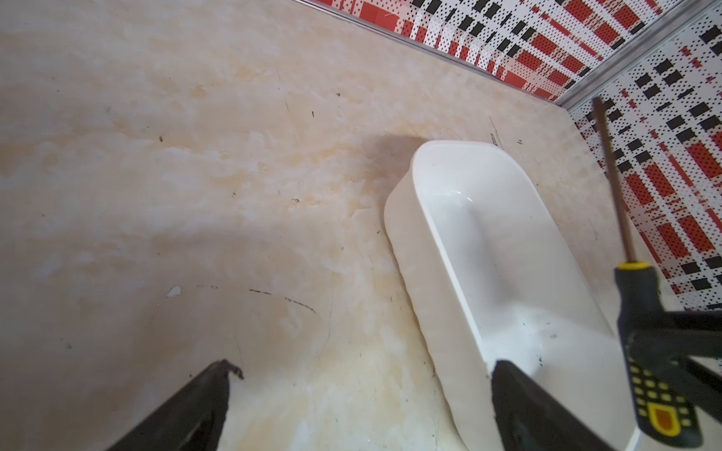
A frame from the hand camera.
the depth at the surface at (567, 143) (m)? Answer: approx. 0.585 m
the depth at the surface at (375, 120) (m)? Answer: approx. 0.315 m
the depth at the surface at (319, 342) (m)? Answer: approx. 0.187 m
the depth at the surface at (87, 327) (m)? Answer: approx. 0.138 m
the depth at the surface at (643, 325) (m)? Answer: approx. 0.158 m
the depth at the surface at (146, 11) (m)? Answer: approx. 0.232 m
